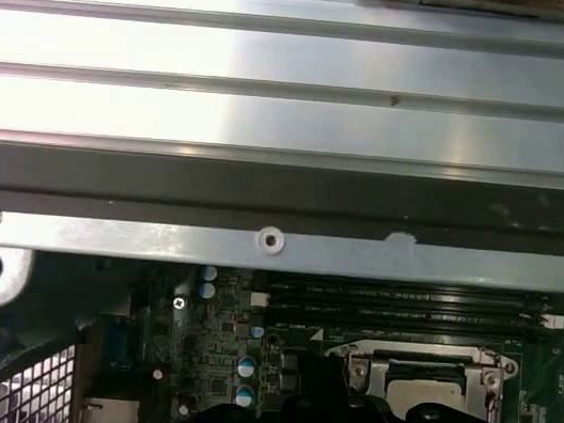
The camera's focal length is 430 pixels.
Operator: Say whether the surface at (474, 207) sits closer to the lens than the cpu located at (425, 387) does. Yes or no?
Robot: Yes
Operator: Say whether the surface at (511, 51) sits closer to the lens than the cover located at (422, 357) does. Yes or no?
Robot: No
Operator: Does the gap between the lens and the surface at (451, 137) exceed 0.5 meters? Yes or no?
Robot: No
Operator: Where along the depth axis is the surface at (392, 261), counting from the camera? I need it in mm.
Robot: The depth is 75 millimeters.
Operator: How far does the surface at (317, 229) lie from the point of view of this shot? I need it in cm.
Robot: About 7.5 centimeters from the camera.
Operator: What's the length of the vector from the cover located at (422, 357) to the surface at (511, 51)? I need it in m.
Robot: Around 0.191 meters.
